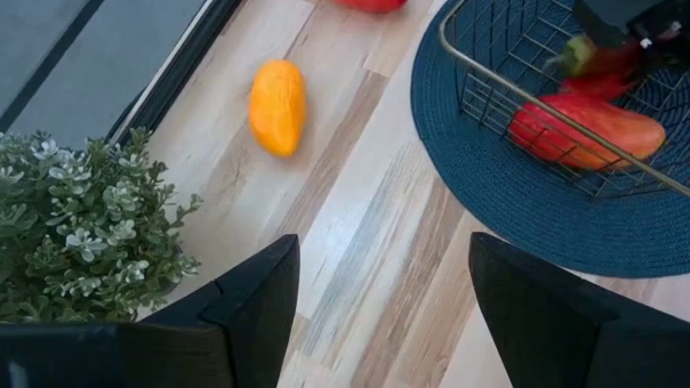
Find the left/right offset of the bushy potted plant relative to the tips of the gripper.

167 millimetres left.

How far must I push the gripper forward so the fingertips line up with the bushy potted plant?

91 millimetres.

